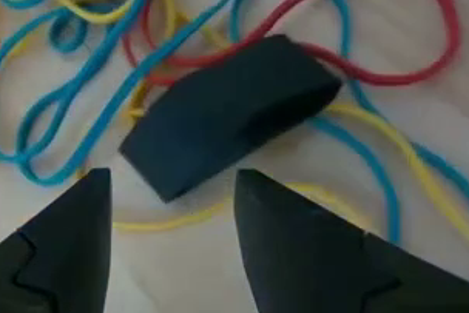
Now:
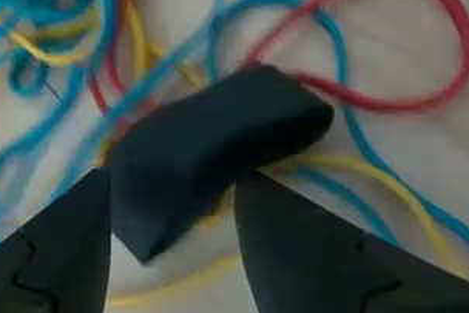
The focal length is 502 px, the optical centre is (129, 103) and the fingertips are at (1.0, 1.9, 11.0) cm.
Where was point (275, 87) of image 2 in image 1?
[289, 61]
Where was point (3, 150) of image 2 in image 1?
[43, 100]
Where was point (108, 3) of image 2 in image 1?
out of view
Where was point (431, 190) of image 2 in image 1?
[426, 140]
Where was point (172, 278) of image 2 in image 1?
[197, 208]
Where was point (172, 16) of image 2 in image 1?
out of view
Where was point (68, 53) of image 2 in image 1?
[107, 12]
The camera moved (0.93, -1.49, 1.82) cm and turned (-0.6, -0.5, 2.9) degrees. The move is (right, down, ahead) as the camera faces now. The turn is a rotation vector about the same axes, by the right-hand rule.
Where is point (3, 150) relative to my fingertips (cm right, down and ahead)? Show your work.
In image 1: (43, 100)
Lens distortion: small
Without the rotation = (43, 100) rotated by (0.6, 0.5, -2.9) degrees = (47, 99)
Shift in y = 99 − 150 = -51 px
Pixels from centre = 99 − 103 = -4 px
Depth = (focal length × move down − pixels from centre × move ahead) / shift = (502 × (-1.49) − (-4) × 1.82) / (-51) = (-747.98 − (-7.28)) / (-51) = -740.7 / (-51) = 14.5 cm
Right of the camera = (x − centre x) × depth / focal length = (3 − 129) × 14.5 / 502 = -3.6 cm
Down from the camera = (y − centre y) × depth / focal length = (150 − 103) × 14.5 / 502 = 1.4 cm
From the fingertips = (right, down, depth) − fingertips = (-3.6, 1.4, 14.5) − (1.0, 1.9, 11.0) = (-4.6, -0.5, 3.5) cm
Between the fingers? no
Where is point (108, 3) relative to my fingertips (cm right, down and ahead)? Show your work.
In image 1: out of view, so can't triangulate
Depth by eye ≈ 12.4 cm
Right of the camera = (x − centre x) × depth / focal length = (108 − 129) × 12.4 / 502 = -0.5 cm
Down from the camera = (y − centre y) × depth / focal length = (3 − 103) × 12.4 / 502 = -2.5 cm
From the fingertips = (right, down, depth) − fingertips = (-0.5, -2.5, 12.4) − (1.0, 1.9, 11.0) = (-1.5, -4.4, 1.4) cm
Between the fingers? no
